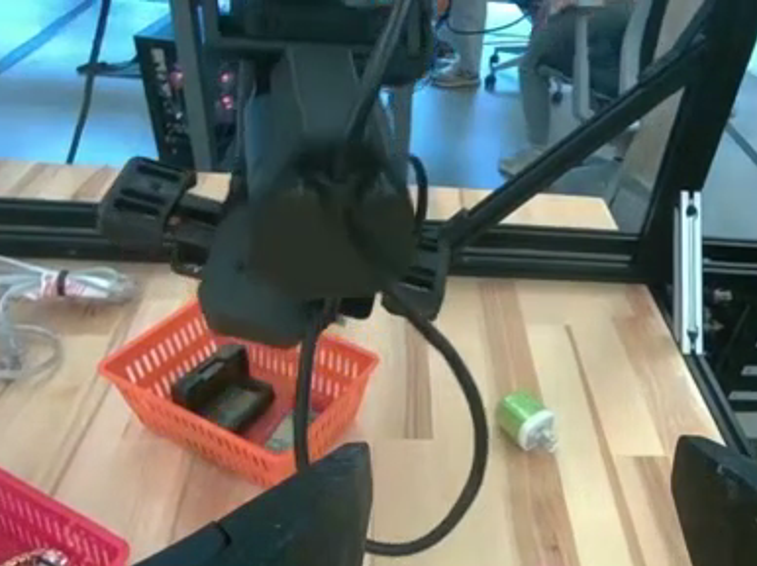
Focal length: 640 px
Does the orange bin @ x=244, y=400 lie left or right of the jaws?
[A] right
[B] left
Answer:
B
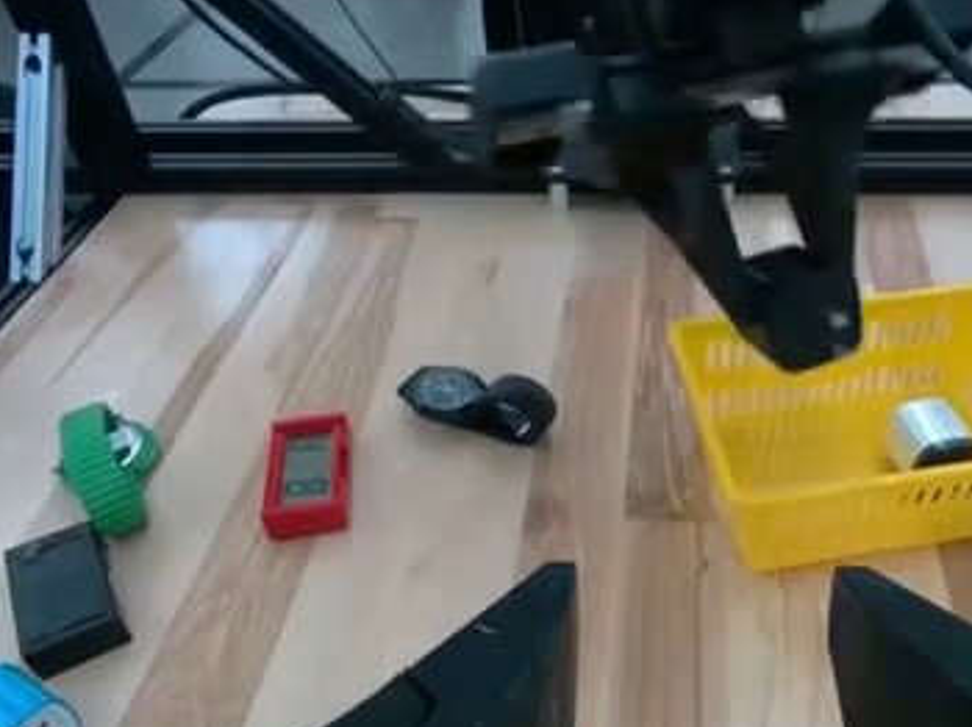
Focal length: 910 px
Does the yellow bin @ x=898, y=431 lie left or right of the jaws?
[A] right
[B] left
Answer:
A
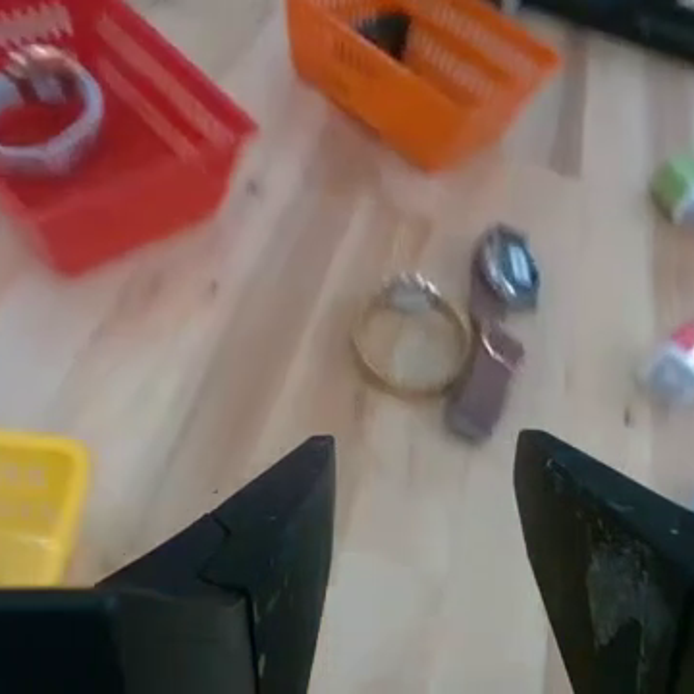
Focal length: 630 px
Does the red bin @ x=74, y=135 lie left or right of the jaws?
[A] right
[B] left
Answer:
B
